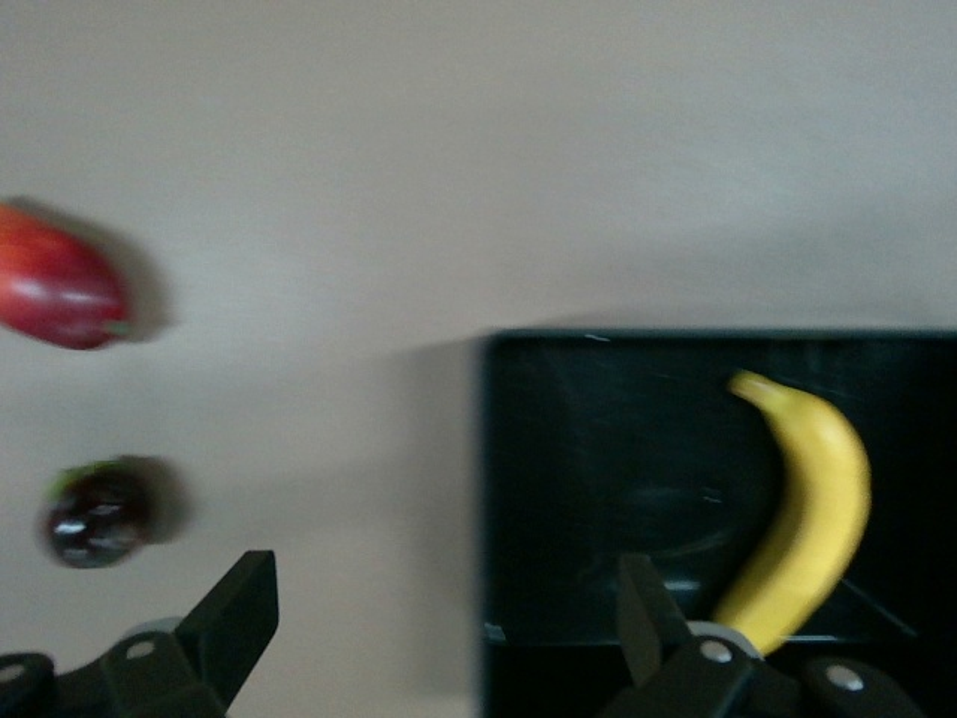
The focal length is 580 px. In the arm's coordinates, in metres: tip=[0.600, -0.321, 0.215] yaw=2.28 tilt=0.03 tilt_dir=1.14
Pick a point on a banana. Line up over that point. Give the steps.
Banana: at (805, 552)
Where the gripper would land: (464, 422)
Gap right in the image ≈ 0.211 m
Gap up in the image ≈ -0.078 m
Image right, in the arm's axes = (cos(yaw), sin(yaw)) = (cos(2.28), sin(2.28)) = (-0.651, 0.759)
Image up, in the arm's axes = (-sin(yaw), cos(yaw)) = (-0.759, -0.651)
Move = gap right × image right + gap up × image up = 0.211 × (-0.651, 0.759) + (-0.078) × (-0.759, -0.651) = (-0.078, 0.211) m
New position = tip + move = (0.600, -0.321) + (-0.078, 0.211) = (0.522, -0.110) m
Distance to move = √((-0.078)² + 0.211²) = 0.225 m
Already lined up (within 0.02 m)? 0.225 ≥ 0.02, so no
